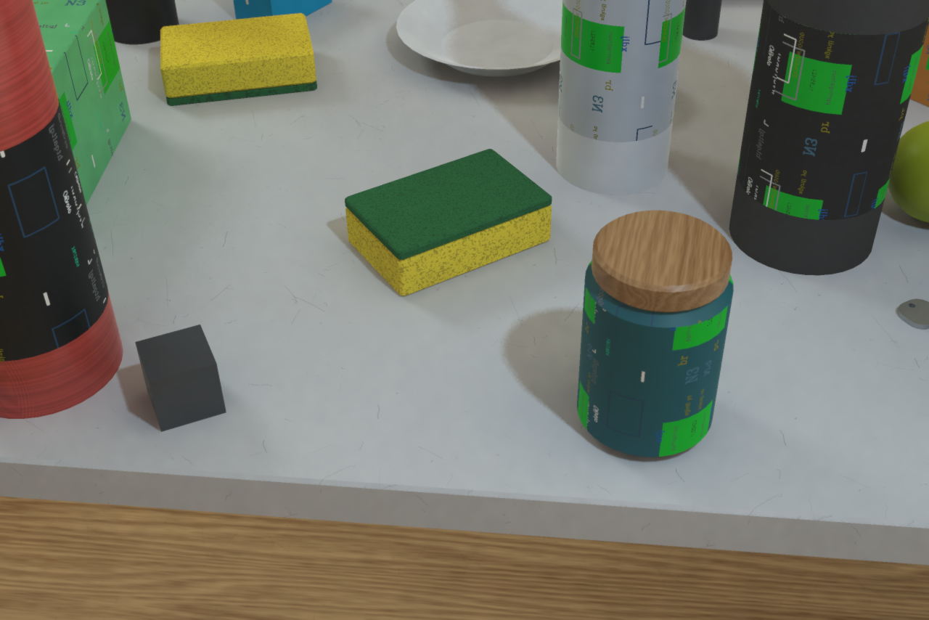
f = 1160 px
Which is further into the scene, the sponge @ (x=448, y=220) or the plate @ (x=485, y=34)?
=> plate
Give the depth of the block @ (x=181, y=377) relative to the camera. Report lengths in cm.
=> 58.5
The surface at (x=692, y=488) from the plate @ (x=485, y=34), distance? Report lengths in cm.
=> 50.5
Distance of the surface at (x=301, y=132) from the lens? Report lengths in cm.
=> 83.8
